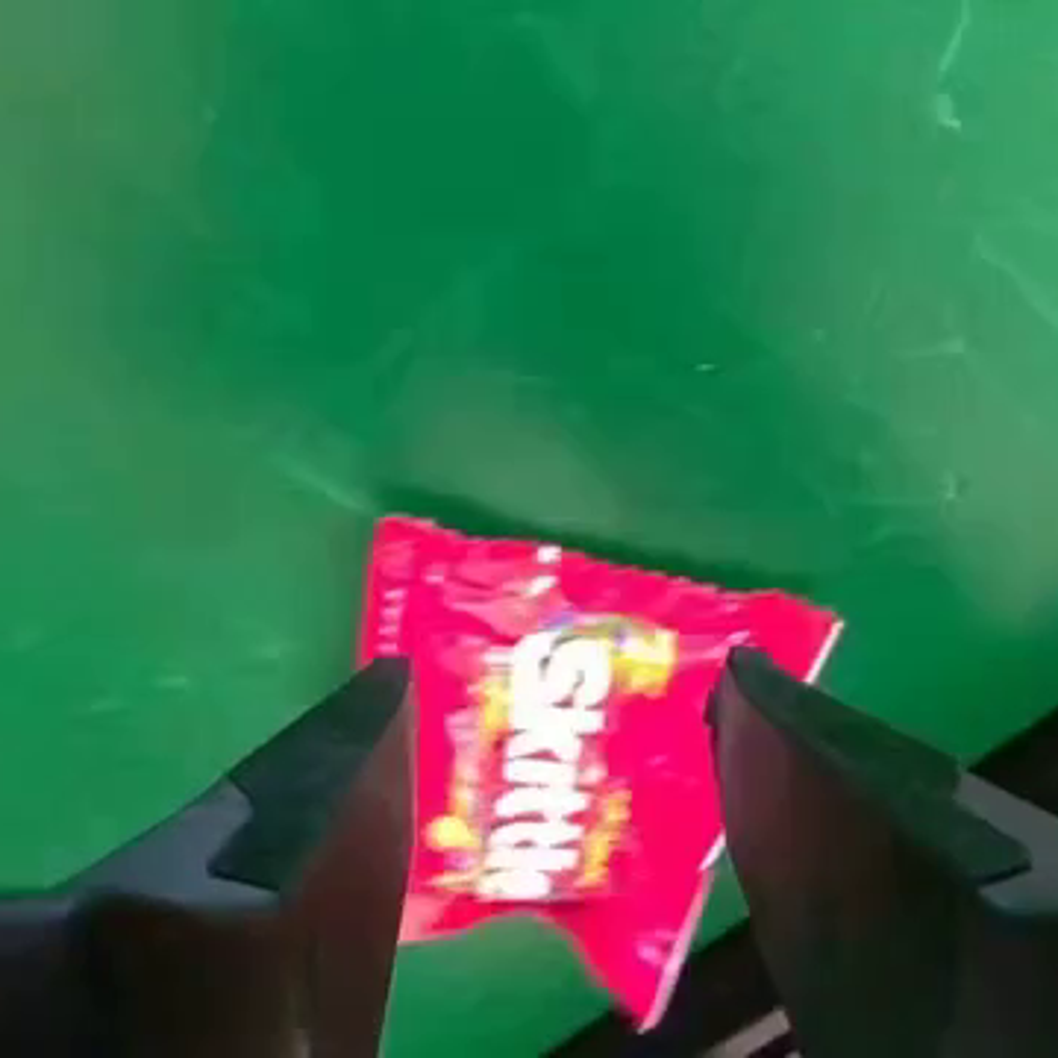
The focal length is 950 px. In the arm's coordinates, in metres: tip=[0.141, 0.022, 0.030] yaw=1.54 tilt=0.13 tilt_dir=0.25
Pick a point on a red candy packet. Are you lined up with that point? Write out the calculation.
Red candy packet: pixel (553, 747)
Going straight down, the gripper lands at: (556, 572)
Offset right in the picture ≈ 0.001 m
Offset up in the picture ≈ -0.026 m
Picture right, in the arm's axes = (cos(yaw), sin(yaw)) = (cos(1.54), sin(1.54)) = (0.031, 1.000)
Picture up, in the arm's axes = (-sin(yaw), cos(yaw)) = (-1.000, 0.031)
Move = offset right × picture right + offset up × picture up = 0.001 × (0.031, 1.000) + (-0.026) × (-1.000, 0.031) = (0.026, 0.000) m
Target = tip + move = (0.141, 0.022) + (0.026, 0.000) = (0.167, 0.022) m
Distance to move = √(0.026² + 0.000²) = 0.026 m
Lined up (within 0.02 m)? 0.026 ≥ 0.02, so no
